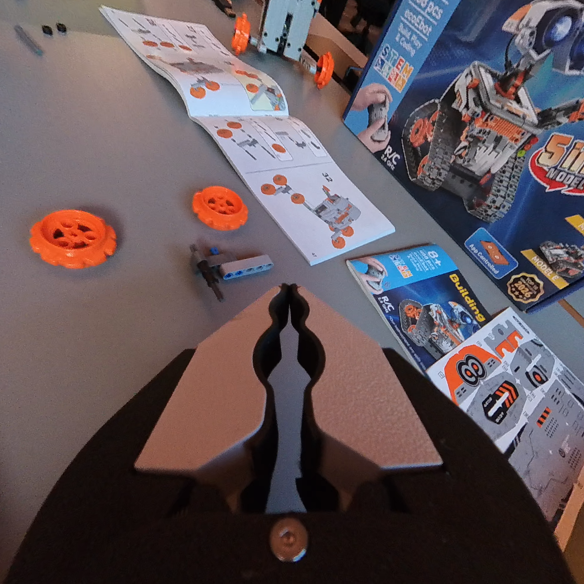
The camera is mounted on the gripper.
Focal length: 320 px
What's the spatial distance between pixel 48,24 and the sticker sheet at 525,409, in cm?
52.7 centimeters
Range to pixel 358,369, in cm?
8.7 centimeters
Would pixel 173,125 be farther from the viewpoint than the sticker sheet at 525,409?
yes
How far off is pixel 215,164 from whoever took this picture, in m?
0.284 meters
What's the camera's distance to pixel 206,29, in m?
0.436 meters
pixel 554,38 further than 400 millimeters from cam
no
